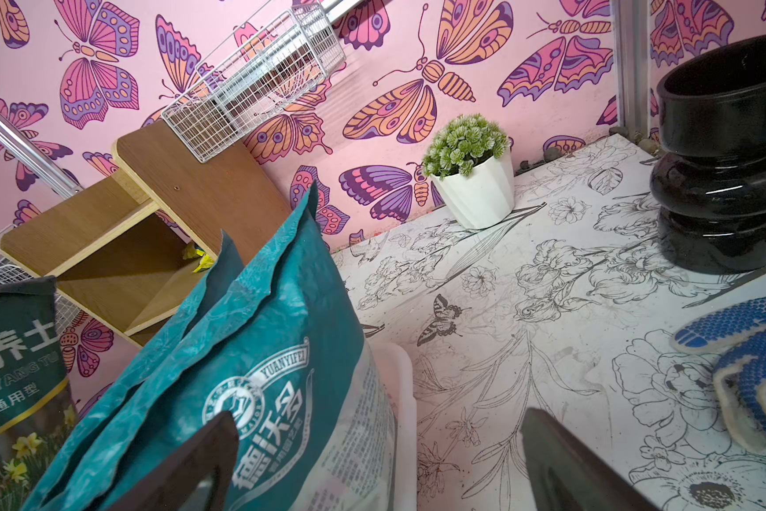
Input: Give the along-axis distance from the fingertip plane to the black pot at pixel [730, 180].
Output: 198 mm
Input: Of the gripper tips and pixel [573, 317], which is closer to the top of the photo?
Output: pixel [573, 317]
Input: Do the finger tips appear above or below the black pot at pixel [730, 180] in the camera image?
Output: below
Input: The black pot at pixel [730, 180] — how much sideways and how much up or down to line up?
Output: 301 mm right, 30 mm up
